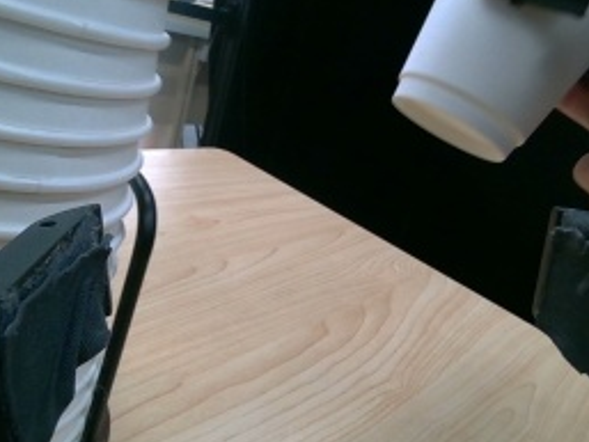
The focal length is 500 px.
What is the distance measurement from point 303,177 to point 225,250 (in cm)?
106.5

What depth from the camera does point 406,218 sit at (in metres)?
1.253

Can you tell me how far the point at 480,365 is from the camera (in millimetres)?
384

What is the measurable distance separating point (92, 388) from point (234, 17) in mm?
1542

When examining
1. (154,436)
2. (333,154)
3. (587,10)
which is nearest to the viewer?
(587,10)

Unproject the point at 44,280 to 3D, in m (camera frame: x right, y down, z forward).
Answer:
(-0.039, 0.009, 0.075)

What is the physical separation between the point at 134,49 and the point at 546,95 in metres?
0.162

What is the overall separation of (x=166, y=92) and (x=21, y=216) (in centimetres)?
192.5

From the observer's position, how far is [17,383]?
67 mm

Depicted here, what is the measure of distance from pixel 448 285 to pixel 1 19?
464mm

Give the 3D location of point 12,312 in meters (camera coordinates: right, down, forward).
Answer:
(-0.039, 0.013, 0.067)

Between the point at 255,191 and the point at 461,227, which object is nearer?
the point at 255,191

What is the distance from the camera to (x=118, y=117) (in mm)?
139

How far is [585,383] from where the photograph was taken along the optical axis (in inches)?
15.90

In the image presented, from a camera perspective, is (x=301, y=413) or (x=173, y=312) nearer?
(x=301, y=413)

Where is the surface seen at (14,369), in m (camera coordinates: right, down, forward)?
(-0.039, 0.021, 0.067)

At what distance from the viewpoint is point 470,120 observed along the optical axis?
0.685 feet

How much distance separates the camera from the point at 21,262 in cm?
7.4

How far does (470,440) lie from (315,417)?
0.324ft

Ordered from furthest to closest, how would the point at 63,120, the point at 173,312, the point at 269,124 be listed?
the point at 269,124, the point at 173,312, the point at 63,120

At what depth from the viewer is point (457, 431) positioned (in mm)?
307

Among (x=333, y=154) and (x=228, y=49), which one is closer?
(x=333, y=154)

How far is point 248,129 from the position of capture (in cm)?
162.7
